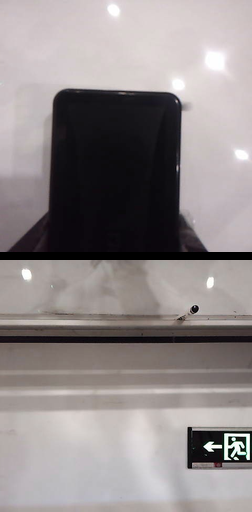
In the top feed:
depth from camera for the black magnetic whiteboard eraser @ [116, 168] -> I'd estimate 9.8 cm.
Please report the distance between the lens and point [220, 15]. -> Close to 12.0 cm.
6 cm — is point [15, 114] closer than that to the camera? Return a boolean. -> False
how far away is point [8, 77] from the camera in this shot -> I'd estimate 11.9 cm.
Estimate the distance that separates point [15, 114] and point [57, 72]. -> My estimate is 2.9 cm.
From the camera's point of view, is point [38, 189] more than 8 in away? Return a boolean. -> False
